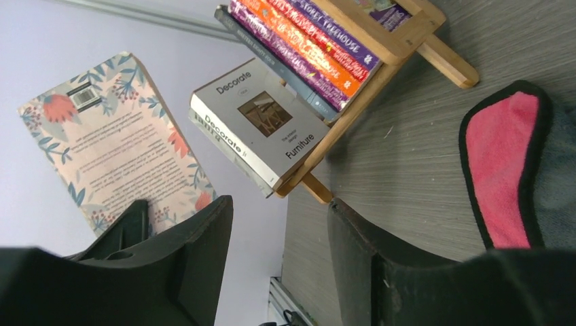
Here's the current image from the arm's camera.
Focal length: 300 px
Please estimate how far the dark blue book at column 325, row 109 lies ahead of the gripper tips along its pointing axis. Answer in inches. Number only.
7.9

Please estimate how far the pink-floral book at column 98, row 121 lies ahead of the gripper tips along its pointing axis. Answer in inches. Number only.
5.9

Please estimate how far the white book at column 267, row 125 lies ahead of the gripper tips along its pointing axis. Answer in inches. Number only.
12.1

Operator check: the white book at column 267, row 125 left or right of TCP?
left

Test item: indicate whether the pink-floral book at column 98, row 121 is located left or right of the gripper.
left

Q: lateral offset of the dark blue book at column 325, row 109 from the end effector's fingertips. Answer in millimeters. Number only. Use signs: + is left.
-53

